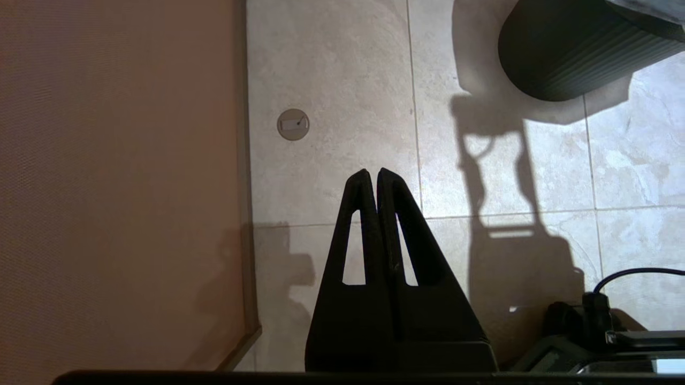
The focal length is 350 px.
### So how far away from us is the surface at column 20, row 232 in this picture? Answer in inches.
Around 8.5 inches.

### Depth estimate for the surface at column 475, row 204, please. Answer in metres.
I'd say 0.610 metres.

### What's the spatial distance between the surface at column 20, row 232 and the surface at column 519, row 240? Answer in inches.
approx 25.4 inches

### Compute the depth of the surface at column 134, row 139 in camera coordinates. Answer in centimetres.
Around 33.2 centimetres.

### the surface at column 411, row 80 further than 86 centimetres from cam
nope

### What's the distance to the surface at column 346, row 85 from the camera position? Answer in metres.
Approximately 0.635 metres.

